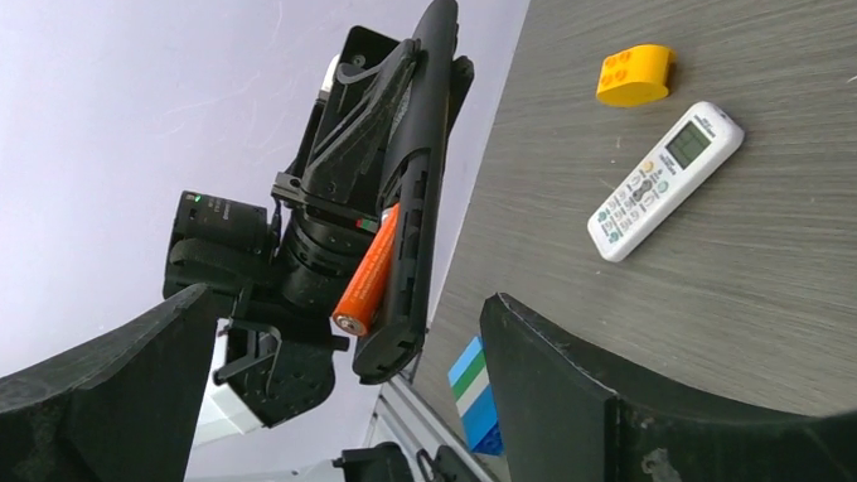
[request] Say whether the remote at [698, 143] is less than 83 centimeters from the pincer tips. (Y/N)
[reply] Y
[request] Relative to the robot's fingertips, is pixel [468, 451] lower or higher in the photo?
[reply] lower
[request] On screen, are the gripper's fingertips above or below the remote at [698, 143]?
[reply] below
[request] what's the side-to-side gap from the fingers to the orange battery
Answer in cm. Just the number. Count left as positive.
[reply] -0.3
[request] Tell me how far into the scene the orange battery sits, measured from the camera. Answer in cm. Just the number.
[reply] 14.7
